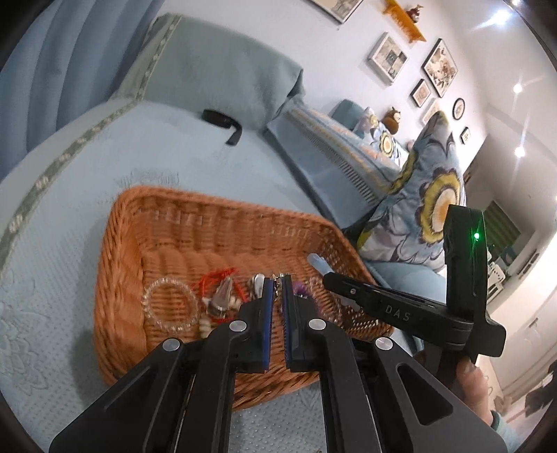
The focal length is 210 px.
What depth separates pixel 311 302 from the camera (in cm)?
9.7

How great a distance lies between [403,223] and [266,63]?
94.0 cm

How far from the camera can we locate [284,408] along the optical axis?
14.5cm

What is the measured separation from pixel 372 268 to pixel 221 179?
375 millimetres

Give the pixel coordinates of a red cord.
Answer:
(218, 277)

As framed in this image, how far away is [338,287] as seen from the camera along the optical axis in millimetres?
197

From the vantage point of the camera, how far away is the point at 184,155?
409 mm

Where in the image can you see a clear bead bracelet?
(170,305)

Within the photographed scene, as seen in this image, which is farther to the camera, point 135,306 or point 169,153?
point 169,153

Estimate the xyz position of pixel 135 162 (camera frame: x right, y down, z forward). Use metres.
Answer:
(-0.250, -0.118, 0.300)

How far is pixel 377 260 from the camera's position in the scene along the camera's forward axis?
44.2 cm

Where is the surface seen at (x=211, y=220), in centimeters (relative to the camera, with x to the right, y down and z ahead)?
(-7.3, -1.1, 22.5)

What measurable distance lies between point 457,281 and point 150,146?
520mm

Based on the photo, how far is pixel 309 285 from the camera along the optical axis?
267 millimetres

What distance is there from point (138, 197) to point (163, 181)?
0.155m

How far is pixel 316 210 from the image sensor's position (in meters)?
0.569

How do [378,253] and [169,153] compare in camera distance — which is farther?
[378,253]

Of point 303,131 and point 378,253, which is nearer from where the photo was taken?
point 378,253

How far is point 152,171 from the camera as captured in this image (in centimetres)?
30.6
